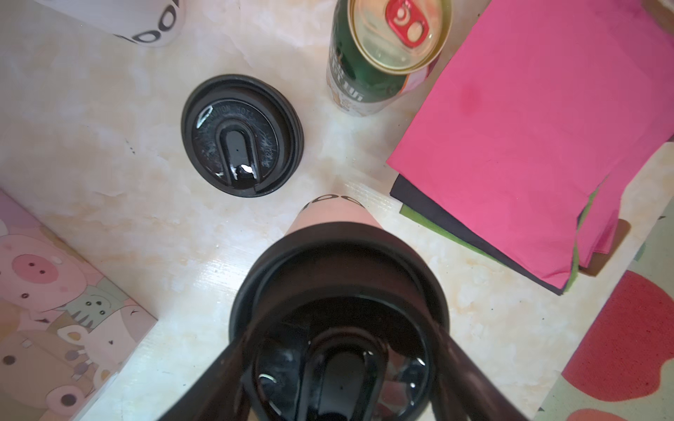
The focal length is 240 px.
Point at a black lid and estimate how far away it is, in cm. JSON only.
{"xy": [242, 127], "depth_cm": 17.1}
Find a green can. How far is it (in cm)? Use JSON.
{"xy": [389, 35], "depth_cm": 12.0}
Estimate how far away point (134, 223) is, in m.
0.232
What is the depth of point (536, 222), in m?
0.215
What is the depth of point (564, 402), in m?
0.371
